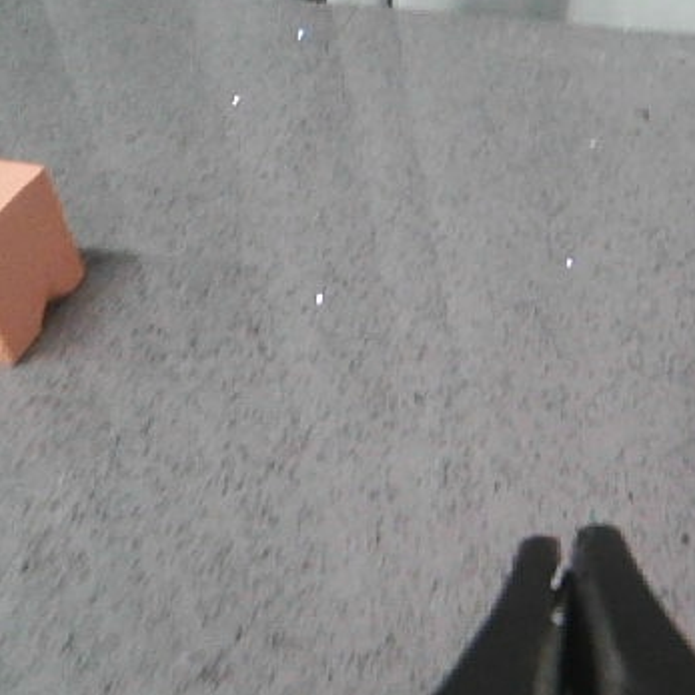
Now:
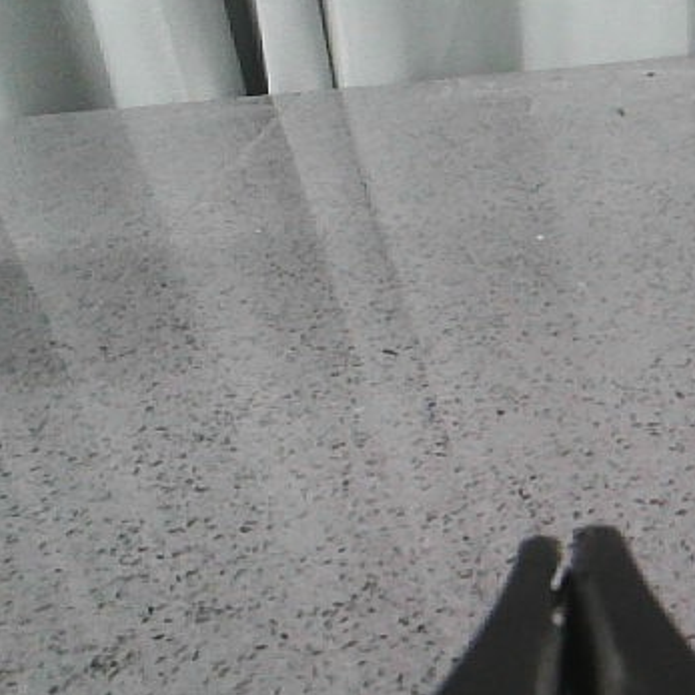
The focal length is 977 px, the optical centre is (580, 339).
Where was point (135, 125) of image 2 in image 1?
[199, 8]
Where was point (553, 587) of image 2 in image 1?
on the gripper
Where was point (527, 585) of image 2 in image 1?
on the gripper
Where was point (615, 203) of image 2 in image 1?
[620, 245]
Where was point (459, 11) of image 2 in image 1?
out of view
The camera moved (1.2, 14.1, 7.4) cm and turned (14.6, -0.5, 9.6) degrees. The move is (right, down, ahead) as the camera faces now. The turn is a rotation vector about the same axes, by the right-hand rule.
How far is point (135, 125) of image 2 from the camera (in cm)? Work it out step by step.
In image 1: (199, 8)
Lens distortion: small
With the camera's turn undone = (199, 8) rotated by (-14.6, 0.5, -9.6) degrees = (198, 331)
Disparity in y = 331 - 125 = 206 px
Pixels from centre = 331 - 339 = -8 px
Depth = (focal length * move down - pixels from centre * move ahead) / disparity = (977 * 14.1 - (-8) * 7.4) / 206 = (13775.7 - (-59.2)) / 206 = 13834.9 / 206 = 67.2 cm
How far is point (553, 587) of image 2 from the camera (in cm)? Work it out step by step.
In image 1: it moves with the camera, so can't triangulate
Depth by eye: about 9.8 cm
